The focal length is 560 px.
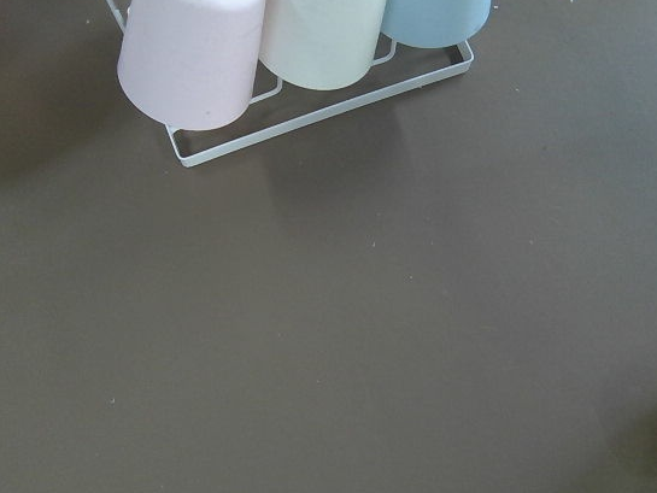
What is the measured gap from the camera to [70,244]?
384mm

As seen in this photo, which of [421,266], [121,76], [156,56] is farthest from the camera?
[421,266]

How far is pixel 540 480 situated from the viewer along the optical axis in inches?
14.07

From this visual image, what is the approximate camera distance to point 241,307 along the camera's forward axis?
378 mm

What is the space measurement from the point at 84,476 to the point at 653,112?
1.550 ft

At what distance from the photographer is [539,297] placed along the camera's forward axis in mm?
386

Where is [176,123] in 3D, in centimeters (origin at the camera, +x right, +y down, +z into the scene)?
(-8.3, -6.7, 30.5)

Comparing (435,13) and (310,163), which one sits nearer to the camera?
(435,13)

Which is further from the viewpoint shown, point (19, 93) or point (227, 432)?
point (19, 93)

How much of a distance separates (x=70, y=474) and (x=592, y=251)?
376mm

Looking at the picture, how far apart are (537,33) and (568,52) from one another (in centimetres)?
2.8

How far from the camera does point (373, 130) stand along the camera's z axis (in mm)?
411

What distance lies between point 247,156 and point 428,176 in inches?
5.17

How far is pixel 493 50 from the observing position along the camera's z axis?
0.431 m

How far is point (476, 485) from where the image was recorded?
35.6 centimetres

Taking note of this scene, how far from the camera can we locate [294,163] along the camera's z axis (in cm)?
40.4

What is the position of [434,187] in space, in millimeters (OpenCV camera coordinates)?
(76, -42, 402)

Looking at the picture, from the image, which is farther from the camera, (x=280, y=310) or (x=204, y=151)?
(x=204, y=151)

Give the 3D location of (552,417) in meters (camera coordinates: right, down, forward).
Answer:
(0.146, 0.112, 0.367)

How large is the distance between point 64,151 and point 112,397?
177 mm

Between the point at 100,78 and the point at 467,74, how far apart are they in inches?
10.83

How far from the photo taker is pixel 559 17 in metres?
0.440

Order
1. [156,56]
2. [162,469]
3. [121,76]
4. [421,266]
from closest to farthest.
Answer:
1. [156,56]
2. [121,76]
3. [162,469]
4. [421,266]
